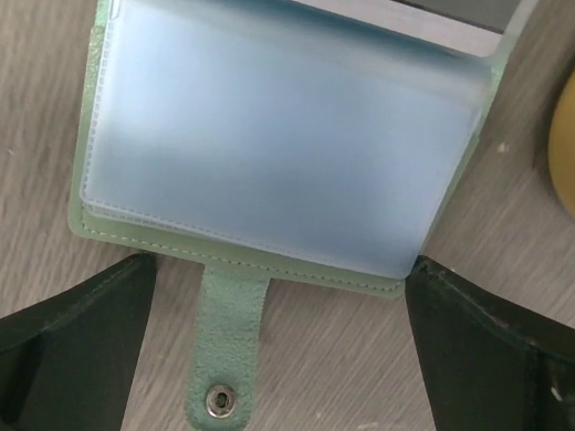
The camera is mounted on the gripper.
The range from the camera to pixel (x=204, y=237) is 0.13 m.
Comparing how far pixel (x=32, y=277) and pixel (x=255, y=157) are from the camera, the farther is pixel (x=32, y=277).
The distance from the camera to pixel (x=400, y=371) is 0.18 m.
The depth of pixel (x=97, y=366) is 0.11 m.
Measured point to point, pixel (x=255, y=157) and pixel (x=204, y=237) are 0.03 m apart.
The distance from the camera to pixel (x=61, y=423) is 0.09 m.
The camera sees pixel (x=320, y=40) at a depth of 0.11 m.
